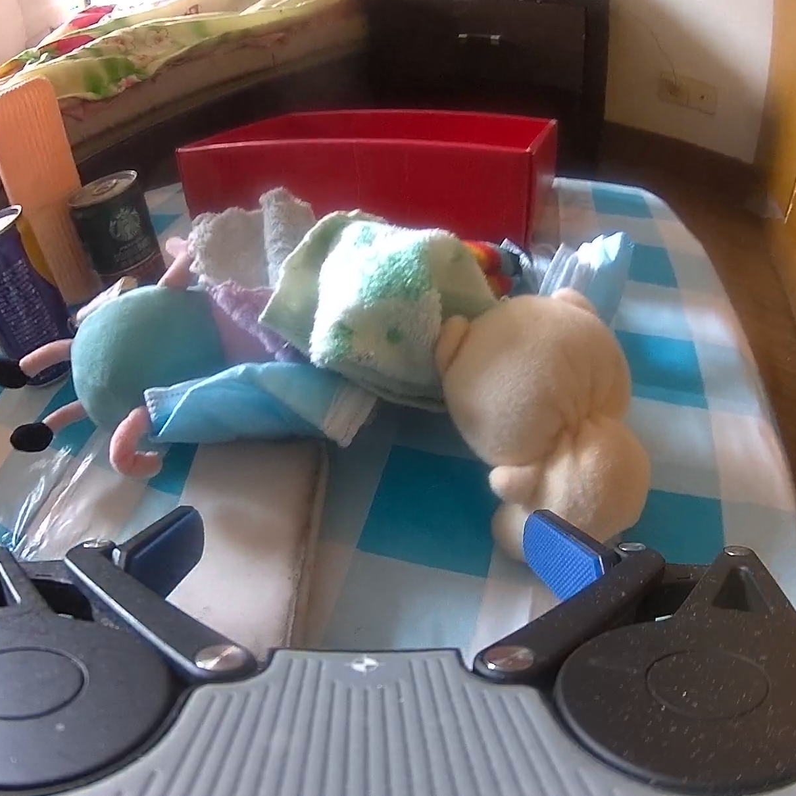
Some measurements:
1. If the blue face mask at 242,409 marks the destination, how far should the white foam block at 254,534 travel left/right, up/down and forward/back as the camera sees it? (Unit: millimetres) A rough figure will do.
Left: 3 millimetres, up: 47 millimetres and back: 1 millimetre
2. Can you tell me if the orange ribbed bottle is right or left of the red box at 366,165 in this shot?
Left
3. On the screen, to get to the cream plush toy, which vertical direction does the white foam block at 254,534 need to take?
Up
